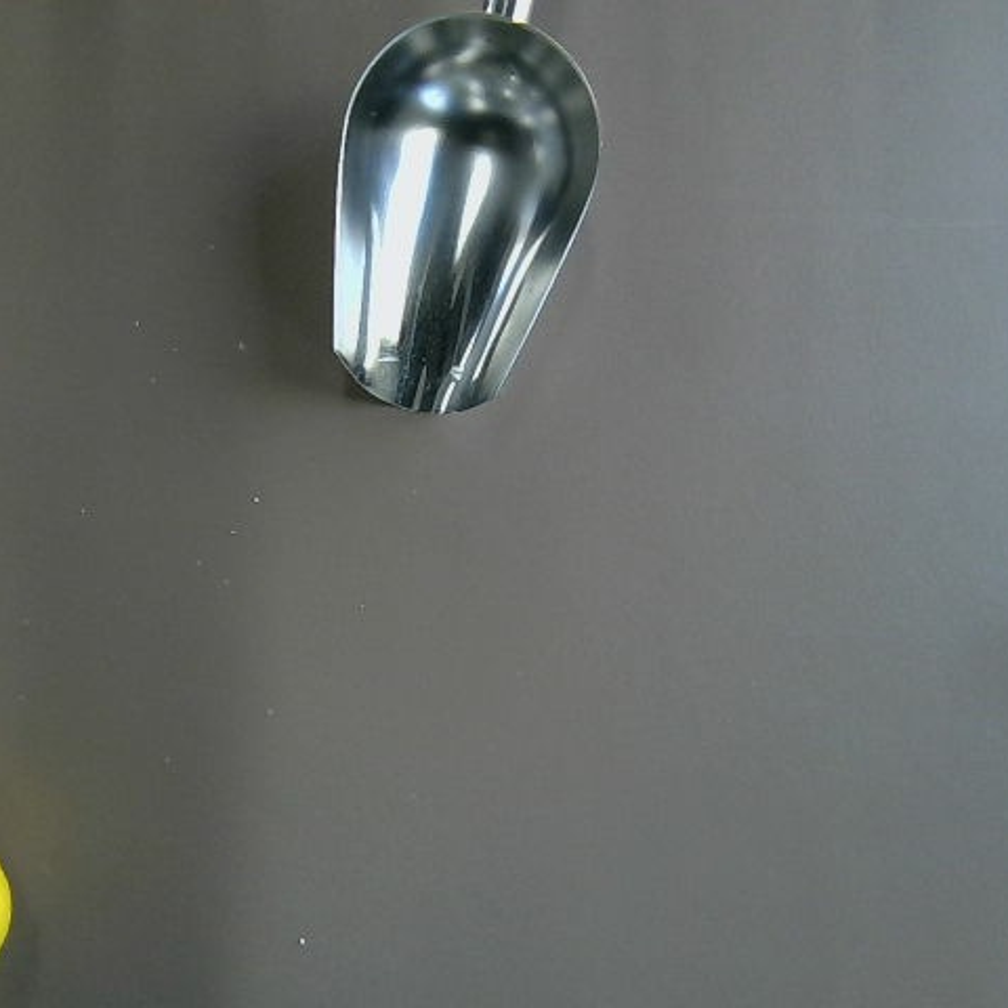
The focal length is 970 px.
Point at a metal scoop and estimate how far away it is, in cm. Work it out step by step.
Location: (469, 156)
Edges: (340, 195), (582, 215)
Span in pixels = √((582 − 340)² + (215 − 195)²) = 243 px
Physical span ≈ 9.3 cm
Depth = focal length × physical span / span in pixels = 970 × 9.3 / 243 = 37.1 cm
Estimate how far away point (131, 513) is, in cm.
39.5
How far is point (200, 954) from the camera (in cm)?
39.3
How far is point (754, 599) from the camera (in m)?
0.402
